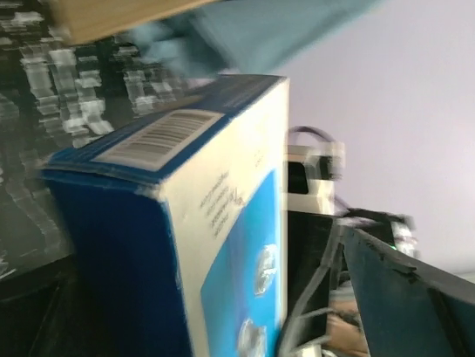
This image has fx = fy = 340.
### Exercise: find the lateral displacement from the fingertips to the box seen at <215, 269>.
left: 0.8 cm

